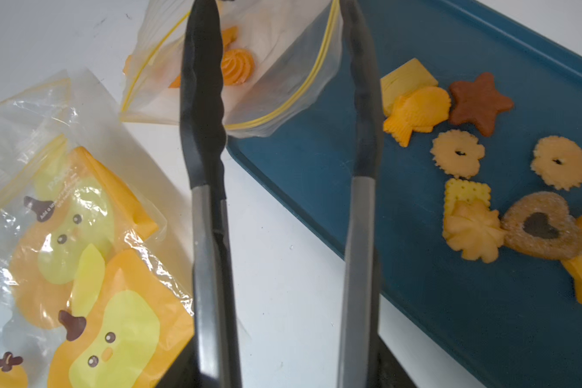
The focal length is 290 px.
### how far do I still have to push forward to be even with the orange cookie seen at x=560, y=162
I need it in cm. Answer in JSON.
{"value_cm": 16.5}

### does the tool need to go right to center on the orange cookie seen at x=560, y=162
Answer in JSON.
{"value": true}

